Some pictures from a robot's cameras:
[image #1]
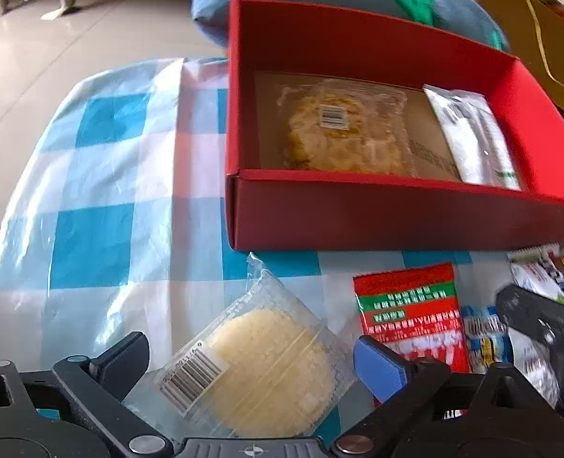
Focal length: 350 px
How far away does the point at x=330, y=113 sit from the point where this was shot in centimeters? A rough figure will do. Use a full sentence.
The range from the camera to the point at x=330, y=113 is 22 centimeters.
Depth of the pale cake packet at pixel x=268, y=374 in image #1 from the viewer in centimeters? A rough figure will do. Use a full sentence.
The distance from the camera to the pale cake packet at pixel x=268, y=374 in image #1 is 11 centimeters.
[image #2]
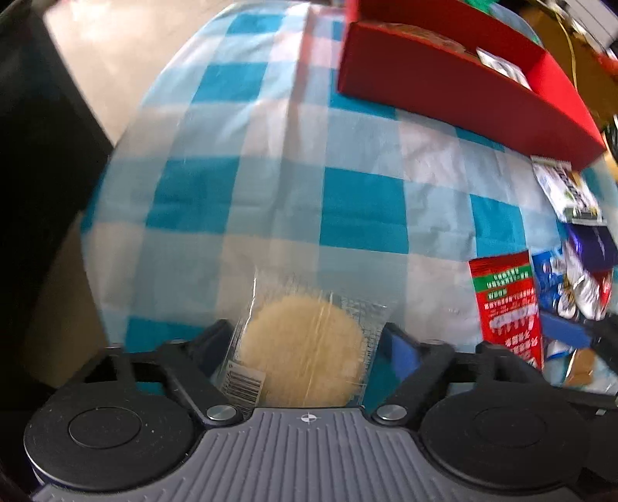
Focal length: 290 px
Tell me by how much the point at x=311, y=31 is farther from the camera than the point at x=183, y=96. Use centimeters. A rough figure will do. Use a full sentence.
From the camera, the point at x=311, y=31 is more distant than the point at x=183, y=96 by 3 centimeters.
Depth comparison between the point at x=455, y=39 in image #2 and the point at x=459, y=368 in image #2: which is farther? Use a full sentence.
When the point at x=455, y=39 in image #2 and the point at x=459, y=368 in image #2 are compared by camera distance, the farther is the point at x=455, y=39 in image #2.
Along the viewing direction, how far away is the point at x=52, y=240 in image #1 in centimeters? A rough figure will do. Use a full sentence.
Measured from the camera, the point at x=52, y=240 in image #1 is 19 centimeters away.
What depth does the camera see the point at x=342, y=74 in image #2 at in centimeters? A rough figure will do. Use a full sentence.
The point at x=342, y=74 in image #2 sits 18 centimeters from the camera.
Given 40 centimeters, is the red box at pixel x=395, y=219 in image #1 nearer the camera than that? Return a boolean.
True
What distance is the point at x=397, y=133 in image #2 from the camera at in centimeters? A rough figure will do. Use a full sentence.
In camera coordinates, the point at x=397, y=133 in image #2 has a depth of 20 centimeters.
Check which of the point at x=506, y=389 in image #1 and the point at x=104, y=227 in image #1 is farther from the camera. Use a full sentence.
When the point at x=506, y=389 in image #1 and the point at x=104, y=227 in image #1 are compared by camera distance, the farther is the point at x=104, y=227 in image #1.
